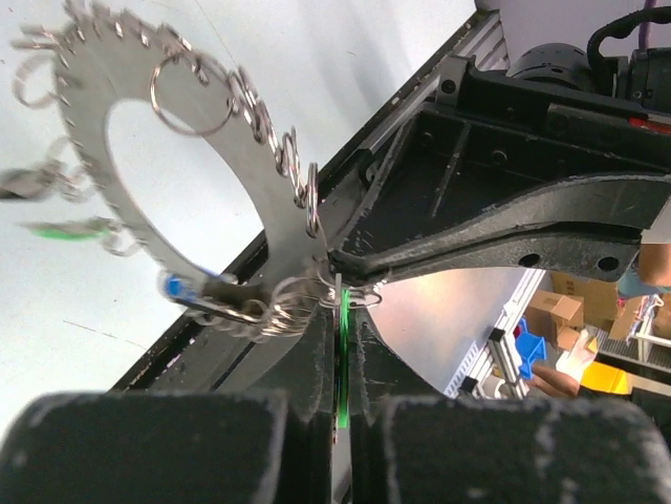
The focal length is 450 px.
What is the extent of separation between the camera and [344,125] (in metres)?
0.540

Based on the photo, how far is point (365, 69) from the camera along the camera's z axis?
549 mm

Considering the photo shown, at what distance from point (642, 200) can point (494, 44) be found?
0.678m

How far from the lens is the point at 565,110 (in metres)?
0.166

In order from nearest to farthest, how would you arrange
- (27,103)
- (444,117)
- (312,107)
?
(444,117)
(27,103)
(312,107)

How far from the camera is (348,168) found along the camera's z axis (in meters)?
0.556

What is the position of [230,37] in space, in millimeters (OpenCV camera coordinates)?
(-98, -200, 422)

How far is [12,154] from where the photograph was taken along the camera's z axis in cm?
32.4

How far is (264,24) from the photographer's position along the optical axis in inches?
17.49

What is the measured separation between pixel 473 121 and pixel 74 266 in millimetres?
328

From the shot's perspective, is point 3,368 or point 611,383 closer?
point 3,368

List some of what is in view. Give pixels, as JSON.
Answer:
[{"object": "blue-headed key", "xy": [178, 286]}, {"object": "keyring", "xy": [105, 63]}]

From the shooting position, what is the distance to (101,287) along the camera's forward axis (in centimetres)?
37.9

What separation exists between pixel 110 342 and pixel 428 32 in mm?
551

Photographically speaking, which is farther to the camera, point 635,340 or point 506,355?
point 635,340

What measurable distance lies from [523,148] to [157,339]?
1.198 ft

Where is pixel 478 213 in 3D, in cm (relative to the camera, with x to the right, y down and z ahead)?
(5.0, -1.3, 15.7)

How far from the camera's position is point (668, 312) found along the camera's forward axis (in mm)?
3668
